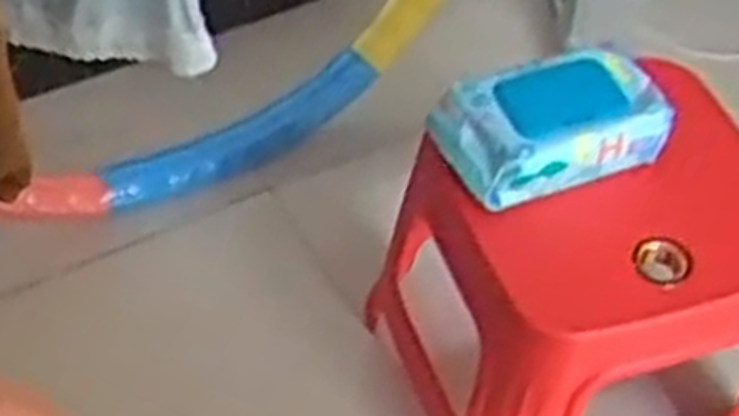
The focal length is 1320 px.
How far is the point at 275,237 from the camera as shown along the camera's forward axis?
4.421ft

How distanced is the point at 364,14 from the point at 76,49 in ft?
2.00

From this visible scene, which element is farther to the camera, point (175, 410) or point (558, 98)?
point (175, 410)

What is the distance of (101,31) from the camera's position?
37.54 inches

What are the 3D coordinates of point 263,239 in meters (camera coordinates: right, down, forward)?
(-0.108, 0.032, 1.347)

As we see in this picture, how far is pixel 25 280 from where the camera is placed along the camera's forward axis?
4.176ft

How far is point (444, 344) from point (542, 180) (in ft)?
1.03

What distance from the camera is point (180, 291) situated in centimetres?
132.4

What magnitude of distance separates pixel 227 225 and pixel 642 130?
492 millimetres

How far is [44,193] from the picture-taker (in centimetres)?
126.0

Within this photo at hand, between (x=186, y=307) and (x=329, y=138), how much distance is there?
23.1cm

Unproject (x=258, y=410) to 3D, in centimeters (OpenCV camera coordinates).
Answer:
(-11.1, 20.3, 132.1)

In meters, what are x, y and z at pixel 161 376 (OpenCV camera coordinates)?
(-0.208, 0.169, 1.318)

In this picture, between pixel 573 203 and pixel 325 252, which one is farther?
pixel 325 252

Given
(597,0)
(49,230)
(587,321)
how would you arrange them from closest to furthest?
(587,321) < (49,230) < (597,0)

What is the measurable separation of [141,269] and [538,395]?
46.1 centimetres

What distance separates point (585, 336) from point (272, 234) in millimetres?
477

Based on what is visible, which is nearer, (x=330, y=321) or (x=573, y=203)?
(x=573, y=203)

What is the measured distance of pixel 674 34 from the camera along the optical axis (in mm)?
1494

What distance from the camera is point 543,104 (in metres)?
1.00

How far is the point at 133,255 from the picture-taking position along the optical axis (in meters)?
1.30

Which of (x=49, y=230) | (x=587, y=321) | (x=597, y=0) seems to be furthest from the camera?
(x=597, y=0)

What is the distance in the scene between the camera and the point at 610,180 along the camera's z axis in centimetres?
103.0
